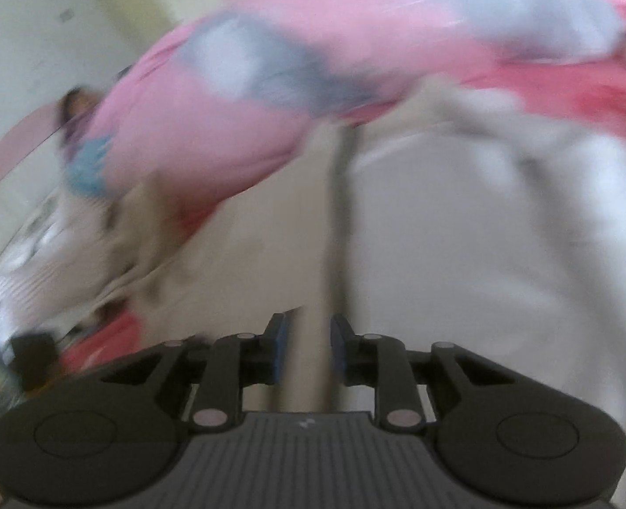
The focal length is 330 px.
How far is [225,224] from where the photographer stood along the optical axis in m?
0.41

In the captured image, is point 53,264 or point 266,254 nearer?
point 266,254

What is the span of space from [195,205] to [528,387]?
1.613ft

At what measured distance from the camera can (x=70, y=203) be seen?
51.6 centimetres

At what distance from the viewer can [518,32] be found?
285mm

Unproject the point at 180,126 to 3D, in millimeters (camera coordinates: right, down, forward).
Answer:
(-195, -188, 431)

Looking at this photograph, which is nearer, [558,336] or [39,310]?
[558,336]

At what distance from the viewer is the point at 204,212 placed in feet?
1.61

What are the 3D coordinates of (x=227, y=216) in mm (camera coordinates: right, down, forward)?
(-113, -50, 424)

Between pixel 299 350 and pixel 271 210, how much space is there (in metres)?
0.20

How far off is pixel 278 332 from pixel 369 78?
15.32 inches

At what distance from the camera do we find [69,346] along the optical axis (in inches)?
15.45

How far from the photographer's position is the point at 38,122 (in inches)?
37.54

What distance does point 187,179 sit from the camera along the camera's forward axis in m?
0.46

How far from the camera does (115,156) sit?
0.46 m

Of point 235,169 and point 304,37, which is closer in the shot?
point 304,37

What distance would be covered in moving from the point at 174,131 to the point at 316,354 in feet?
1.29

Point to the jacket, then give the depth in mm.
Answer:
(455, 257), 196 mm
